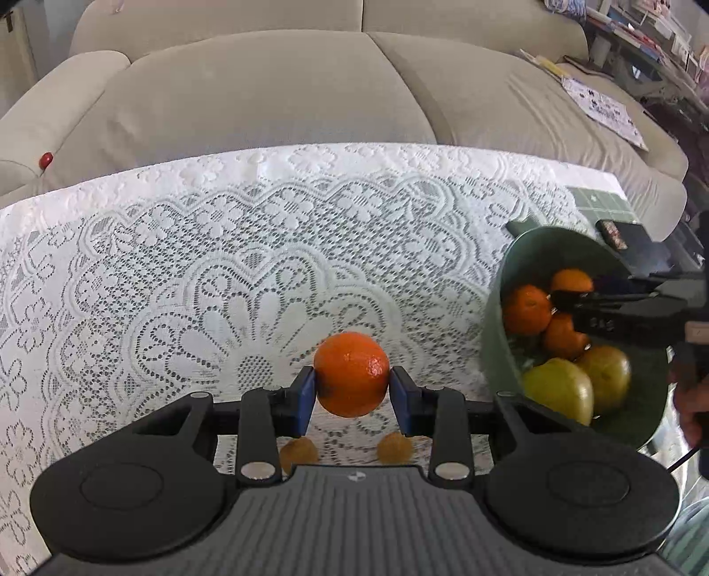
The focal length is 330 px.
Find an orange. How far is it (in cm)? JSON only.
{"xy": [350, 364], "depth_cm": 14.2}
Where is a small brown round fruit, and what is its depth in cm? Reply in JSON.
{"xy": [395, 449], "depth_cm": 20.5}
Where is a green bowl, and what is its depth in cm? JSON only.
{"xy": [543, 251], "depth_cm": 25.3}
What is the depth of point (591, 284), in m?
0.244
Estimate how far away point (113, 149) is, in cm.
37.9
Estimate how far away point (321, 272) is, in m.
0.292
